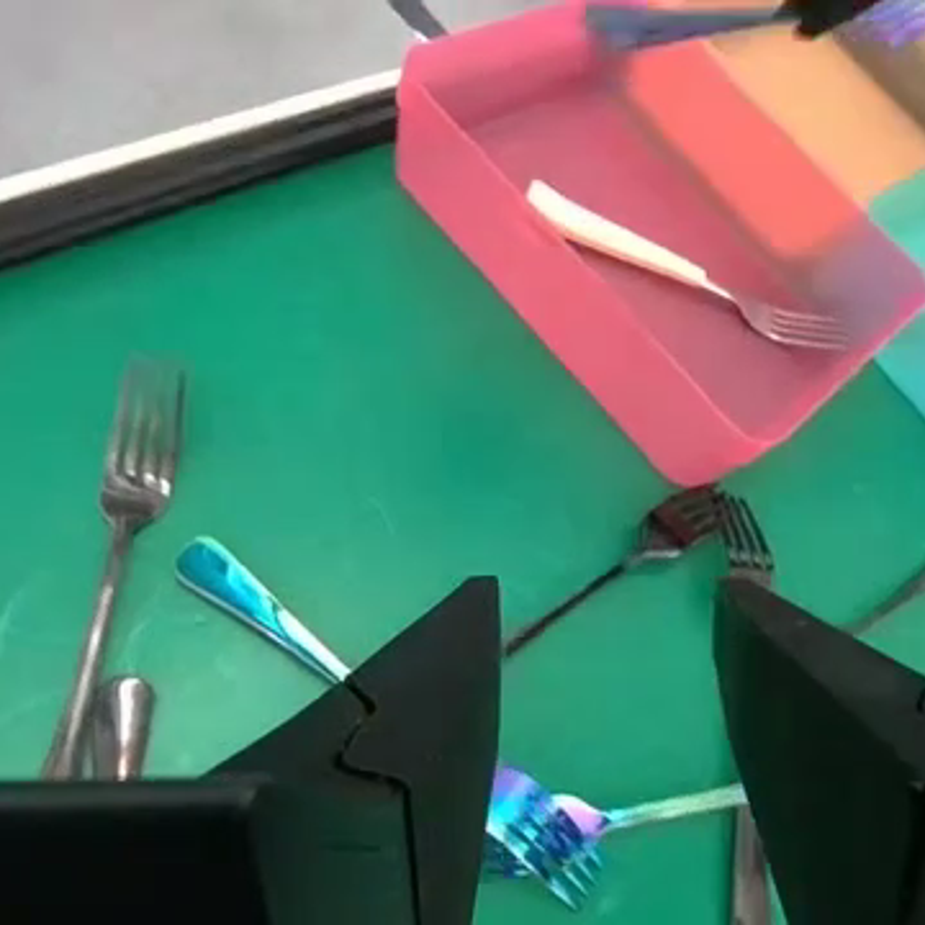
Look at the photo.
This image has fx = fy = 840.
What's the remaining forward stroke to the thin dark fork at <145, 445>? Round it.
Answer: 0.22 m.
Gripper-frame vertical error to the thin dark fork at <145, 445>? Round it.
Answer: Down: 0.05 m.
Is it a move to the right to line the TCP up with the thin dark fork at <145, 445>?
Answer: Nope.
